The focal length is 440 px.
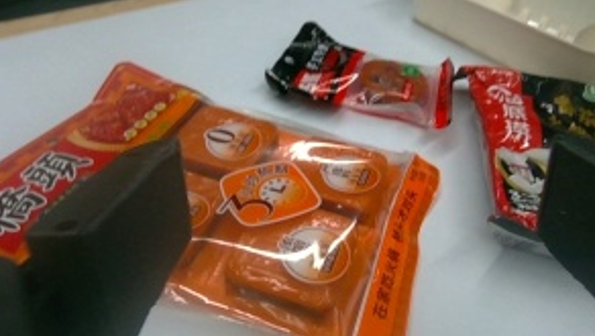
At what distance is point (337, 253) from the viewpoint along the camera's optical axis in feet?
0.734

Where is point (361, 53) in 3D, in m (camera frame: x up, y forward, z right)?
(0.109, 0.422, 0.062)

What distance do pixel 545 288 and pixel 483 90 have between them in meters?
0.164

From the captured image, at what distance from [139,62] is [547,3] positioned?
1.459 ft

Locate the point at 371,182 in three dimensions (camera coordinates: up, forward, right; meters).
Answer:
(-0.009, 0.269, 0.046)

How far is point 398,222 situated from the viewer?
26.1cm

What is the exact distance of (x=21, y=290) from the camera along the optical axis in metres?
0.063

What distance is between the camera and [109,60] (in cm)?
39.4

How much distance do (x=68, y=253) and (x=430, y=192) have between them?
253mm

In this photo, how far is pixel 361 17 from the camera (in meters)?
0.506

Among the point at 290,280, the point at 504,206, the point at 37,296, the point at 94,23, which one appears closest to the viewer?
the point at 37,296

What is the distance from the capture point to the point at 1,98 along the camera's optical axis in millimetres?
343

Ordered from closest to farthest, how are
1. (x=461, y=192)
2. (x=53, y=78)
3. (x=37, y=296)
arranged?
1. (x=37, y=296)
2. (x=461, y=192)
3. (x=53, y=78)

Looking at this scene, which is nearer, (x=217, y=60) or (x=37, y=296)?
(x=37, y=296)

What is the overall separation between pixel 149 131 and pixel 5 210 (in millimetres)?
94

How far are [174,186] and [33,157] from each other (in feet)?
0.797

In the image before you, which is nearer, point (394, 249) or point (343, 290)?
point (343, 290)

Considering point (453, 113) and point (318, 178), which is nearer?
point (318, 178)

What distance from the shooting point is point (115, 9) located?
0.471 meters

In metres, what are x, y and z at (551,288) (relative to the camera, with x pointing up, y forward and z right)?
(-0.071, 0.245, 0.149)

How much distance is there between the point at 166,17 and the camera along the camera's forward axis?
463 millimetres

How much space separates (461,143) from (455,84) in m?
0.093

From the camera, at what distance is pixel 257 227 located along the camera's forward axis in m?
0.237
